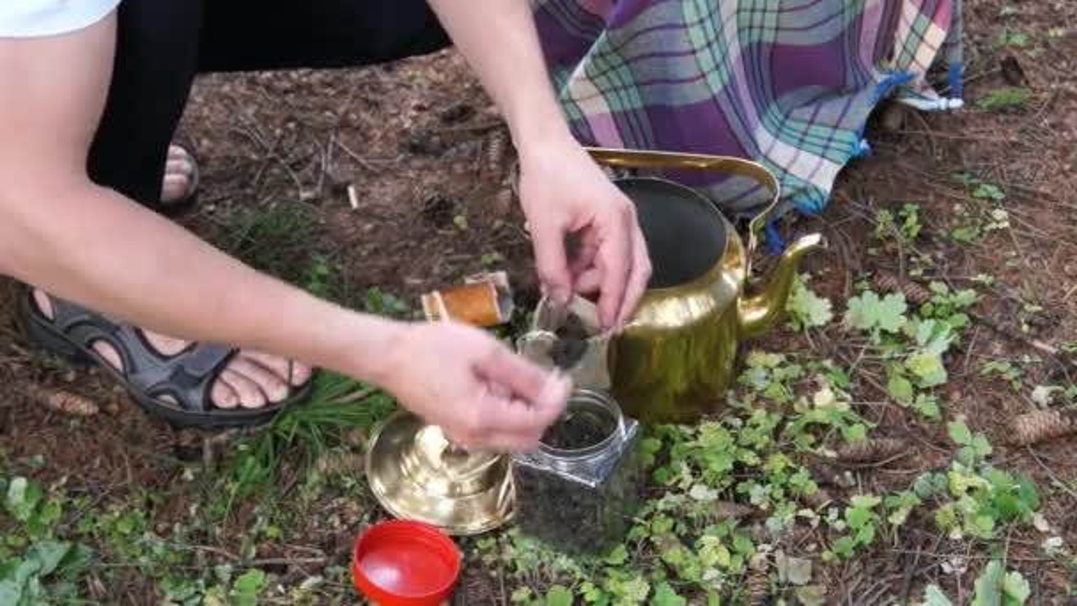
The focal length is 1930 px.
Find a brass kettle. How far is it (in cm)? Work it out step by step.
Position in the image: (691, 291)
Opposite edges: (677, 422), (705, 156)
Size in the image = sqrt((705 - 677)**2 + (422 - 156)**2) = 267 px
True size ~ 24.9 cm
Depth = focal length * true size / size in the image = 1930 * 24.9 / 267 = 180.0 cm
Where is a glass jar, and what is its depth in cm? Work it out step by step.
Position in the image: (581, 477)
Opposite edges: (558, 548), (606, 394)
Size in the image = sqrt((606 - 558)**2 + (548 - 394)**2) = 161 px
True size ~ 14.5 cm
Depth = focal length * true size / size in the image = 1930 * 14.5 / 161 = 173.8 cm
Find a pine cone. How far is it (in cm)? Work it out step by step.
Position in the image: (870, 450)
Opposite edges: (838, 454), (904, 445)
Size in the image = sqrt((904 - 838)**2 + (454 - 445)**2) = 67 px
True size ~ 6.4 cm
Depth = focal length * true size / size in the image = 1930 * 6.4 / 67 = 184.4 cm
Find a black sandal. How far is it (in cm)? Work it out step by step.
Position in the image: (147, 365)
Opposite edges: (20, 312), (271, 419)
Size in the image = sqrt((271 - 20)**2 + (419 - 312)**2) = 273 px
True size ~ 26.8 cm
Depth = focal length * true size / size in the image = 1930 * 26.8 / 273 = 189.5 cm
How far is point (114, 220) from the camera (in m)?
1.438
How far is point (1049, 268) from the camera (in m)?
2.022
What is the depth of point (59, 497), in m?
1.844
